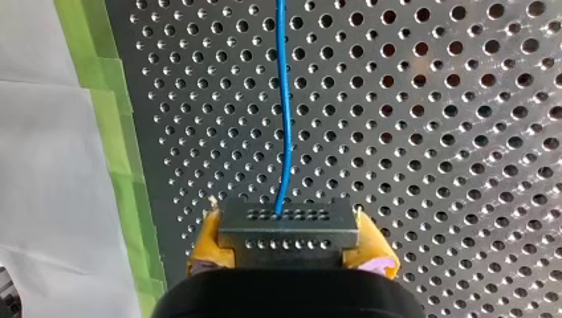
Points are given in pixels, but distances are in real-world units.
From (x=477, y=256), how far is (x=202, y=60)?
0.258 metres

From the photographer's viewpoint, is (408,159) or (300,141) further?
(300,141)

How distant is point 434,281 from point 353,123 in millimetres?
149

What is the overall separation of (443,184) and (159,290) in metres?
0.320

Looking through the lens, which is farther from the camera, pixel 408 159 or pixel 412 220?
pixel 412 220

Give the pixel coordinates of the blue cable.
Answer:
(285, 119)

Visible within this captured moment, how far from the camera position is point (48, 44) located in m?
0.347

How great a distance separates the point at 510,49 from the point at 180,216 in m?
0.300

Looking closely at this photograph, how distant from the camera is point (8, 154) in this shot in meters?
0.439

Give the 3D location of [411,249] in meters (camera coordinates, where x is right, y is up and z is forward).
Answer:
(0.102, -0.063, 0.317)

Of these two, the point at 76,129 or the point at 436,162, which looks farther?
the point at 76,129

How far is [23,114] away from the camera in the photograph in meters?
0.398

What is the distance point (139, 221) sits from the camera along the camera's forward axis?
1.329 ft

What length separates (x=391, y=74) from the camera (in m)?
0.265

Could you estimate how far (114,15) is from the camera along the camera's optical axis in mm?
312

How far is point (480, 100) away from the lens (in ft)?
0.834

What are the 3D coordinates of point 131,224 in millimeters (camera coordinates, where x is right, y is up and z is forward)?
(-155, -56, 411)

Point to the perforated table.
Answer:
(430, 133)

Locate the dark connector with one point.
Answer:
(288,220)

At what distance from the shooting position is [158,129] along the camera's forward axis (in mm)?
346
